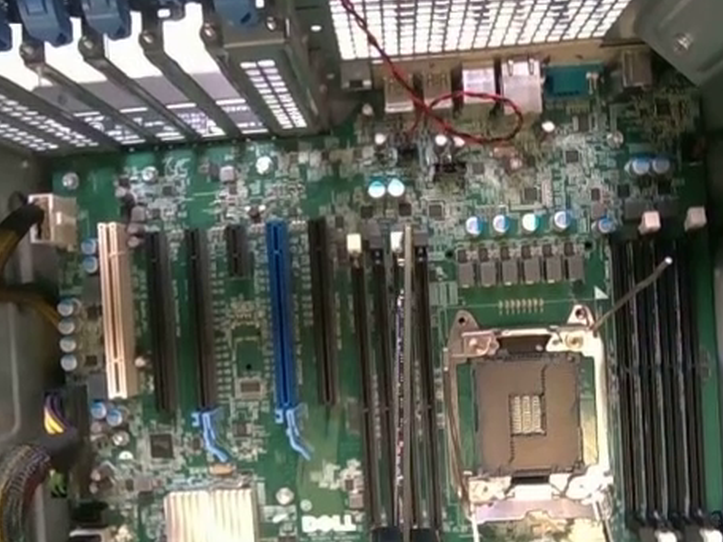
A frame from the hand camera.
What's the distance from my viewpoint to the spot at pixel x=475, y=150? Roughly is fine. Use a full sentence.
The camera is separated from the spot at pixel x=475, y=150 by 31 centimetres.
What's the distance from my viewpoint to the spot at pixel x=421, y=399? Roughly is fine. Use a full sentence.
The camera is separated from the spot at pixel x=421, y=399 by 30 centimetres.
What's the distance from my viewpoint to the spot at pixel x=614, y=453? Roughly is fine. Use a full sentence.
The camera is separated from the spot at pixel x=614, y=453 by 30 centimetres.
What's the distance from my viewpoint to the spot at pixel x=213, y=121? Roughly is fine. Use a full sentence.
The camera is separated from the spot at pixel x=213, y=121 by 29 centimetres.
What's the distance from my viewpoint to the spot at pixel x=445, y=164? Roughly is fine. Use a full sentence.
The camera is separated from the spot at pixel x=445, y=164 by 30 centimetres.
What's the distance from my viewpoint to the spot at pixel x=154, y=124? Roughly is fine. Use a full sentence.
The camera is separated from the spot at pixel x=154, y=124 by 29 centimetres.
